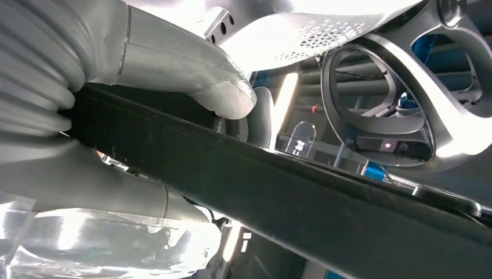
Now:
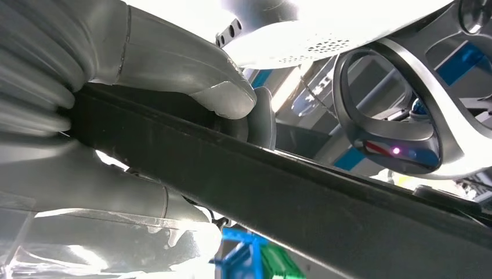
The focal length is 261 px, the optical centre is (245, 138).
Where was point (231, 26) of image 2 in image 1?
[223, 23]
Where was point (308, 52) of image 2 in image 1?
[301, 47]
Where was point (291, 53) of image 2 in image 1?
[282, 50]
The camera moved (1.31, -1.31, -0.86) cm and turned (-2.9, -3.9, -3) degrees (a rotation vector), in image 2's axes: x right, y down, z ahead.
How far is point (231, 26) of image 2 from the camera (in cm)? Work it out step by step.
Match in image 1: (223, 23)
Lens distortion: small
Without the rotation = (223, 23) rotated by (2.9, 3.9, 3) degrees = (247, 7)
Shift in y = 7 - 26 = -19 px
Pixels from centre = 7 - 138 = -131 px
Depth = (focal length × move down - pixels from centre × move ahead) / shift = (261 × (-1.31) - (-131) × (-0.86)) / (-19) = (-341.91 - 112.66) / (-19) = -454.57 / (-19) = 23.9 cm
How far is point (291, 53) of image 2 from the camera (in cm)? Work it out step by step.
Match in image 1: (282, 50)
Lens distortion: small
Without the rotation = (282, 50) rotated by (2.9, 3.9, 3) degrees = (306, 36)
Shift in y = 36 - 53 = -17 px
Pixels from centre = 36 - 138 = -102 px
Depth = (focal length × move down - pixels from centre × move ahead) / shift = (261 × (-1.31) - (-102) × (-0.86)) / (-17) = (-341.91 - 87.72) / (-17) = -429.63 / (-17) = 25.3 cm
